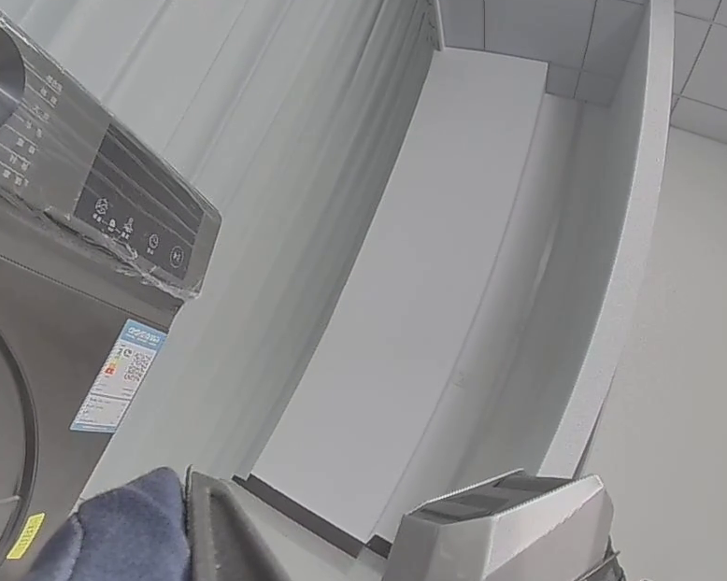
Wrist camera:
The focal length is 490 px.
If you measured straight from pixel (x=551, y=231) to pixel (x=463, y=93) with a ruler, what would you get? (Unit: m) -> about 0.99 m
So how far away from us is pixel (x=281, y=327) in this picture? (Unit: m) -> about 2.14 m
what is distance of pixel (x=175, y=445) to the camera
(Unit: m) -> about 1.69 m
Could you tell me how far apart pixel (x=97, y=215) and pixel (x=506, y=236) really are? (Unit: m) -> about 2.80 m
Which has the larger distance to the camera, pixel (x=506, y=236) or pixel (x=97, y=215)? -> pixel (x=506, y=236)
I'm trying to tell which is farther from the camera, pixel (x=302, y=354) or pixel (x=551, y=231). -> pixel (x=551, y=231)
Depth of pixel (x=463, y=93) from the viewer? (Unit: m) -> about 3.04 m
